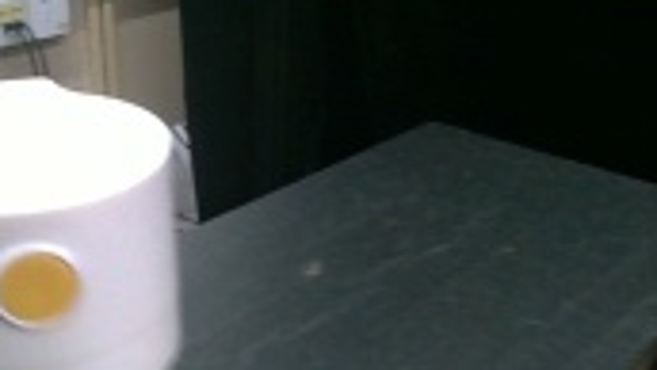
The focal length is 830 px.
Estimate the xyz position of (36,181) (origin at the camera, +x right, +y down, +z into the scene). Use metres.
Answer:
(-0.054, -0.001, 0.148)

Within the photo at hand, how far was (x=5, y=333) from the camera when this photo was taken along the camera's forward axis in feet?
0.486

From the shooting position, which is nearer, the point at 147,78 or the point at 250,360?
the point at 250,360

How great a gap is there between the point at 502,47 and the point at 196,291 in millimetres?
989

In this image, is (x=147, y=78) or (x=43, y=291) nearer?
(x=43, y=291)

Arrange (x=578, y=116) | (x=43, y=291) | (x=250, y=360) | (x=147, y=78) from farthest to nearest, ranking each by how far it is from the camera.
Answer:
(x=147, y=78) > (x=578, y=116) > (x=250, y=360) > (x=43, y=291)

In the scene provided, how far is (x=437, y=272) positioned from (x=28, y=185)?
0.253 m

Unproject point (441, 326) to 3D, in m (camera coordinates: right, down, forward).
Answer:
(0.044, 0.057, 0.336)

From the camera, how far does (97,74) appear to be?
1798 millimetres

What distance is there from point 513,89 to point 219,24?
622mm

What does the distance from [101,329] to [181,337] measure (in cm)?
16.7

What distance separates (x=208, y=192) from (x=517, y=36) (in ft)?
2.528

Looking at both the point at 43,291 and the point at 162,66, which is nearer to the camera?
the point at 43,291

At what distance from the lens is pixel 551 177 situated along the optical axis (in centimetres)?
48.0

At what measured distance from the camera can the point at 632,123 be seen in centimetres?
111.8

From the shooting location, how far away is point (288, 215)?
0.422m

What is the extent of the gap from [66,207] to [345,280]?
231mm

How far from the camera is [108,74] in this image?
1.819 m

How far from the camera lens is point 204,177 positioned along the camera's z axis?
1.753m

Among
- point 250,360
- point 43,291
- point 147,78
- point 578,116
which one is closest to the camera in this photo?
point 43,291

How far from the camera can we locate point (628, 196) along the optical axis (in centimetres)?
46.3

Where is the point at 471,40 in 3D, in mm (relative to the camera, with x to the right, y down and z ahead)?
(206, -212, 1321)

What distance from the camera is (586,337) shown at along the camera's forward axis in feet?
1.100
